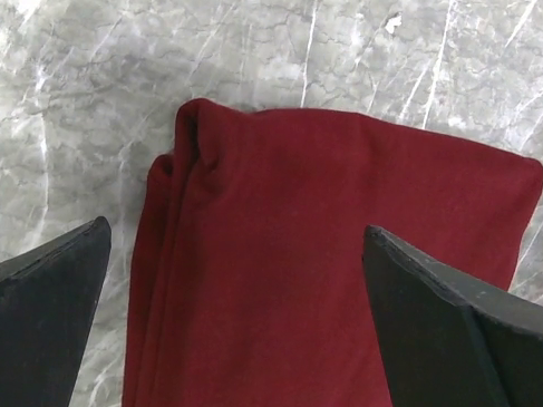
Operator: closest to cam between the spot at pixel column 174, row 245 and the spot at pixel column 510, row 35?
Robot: From the camera's viewpoint, the closer of the spot at pixel column 174, row 245 and the spot at pixel column 510, row 35 is the spot at pixel column 174, row 245.
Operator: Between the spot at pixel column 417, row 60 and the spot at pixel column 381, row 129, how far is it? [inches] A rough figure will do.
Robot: The Euclidean distance from the spot at pixel column 381, row 129 to the spot at pixel column 417, row 60 measures 2 in.
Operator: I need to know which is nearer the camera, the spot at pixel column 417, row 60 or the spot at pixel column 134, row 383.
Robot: Of the spot at pixel column 417, row 60 and the spot at pixel column 134, row 383, the camera is closer to the spot at pixel column 134, row 383.
